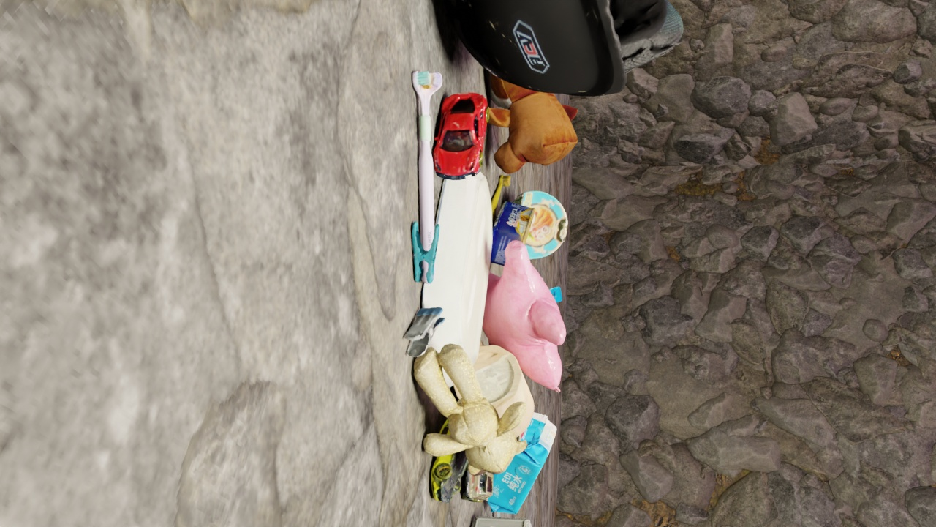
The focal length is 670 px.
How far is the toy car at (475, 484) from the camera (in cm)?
83.9
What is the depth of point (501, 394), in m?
0.753
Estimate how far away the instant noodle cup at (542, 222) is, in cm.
114.1
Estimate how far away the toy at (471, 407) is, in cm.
62.9
